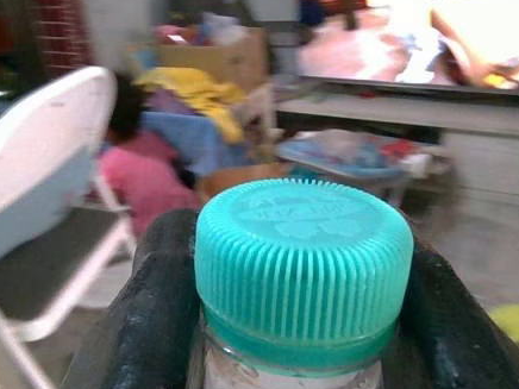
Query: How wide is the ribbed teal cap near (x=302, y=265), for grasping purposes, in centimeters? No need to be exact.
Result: approx. 3 centimeters
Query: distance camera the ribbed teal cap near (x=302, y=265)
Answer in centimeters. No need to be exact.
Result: approx. 6 centimeters
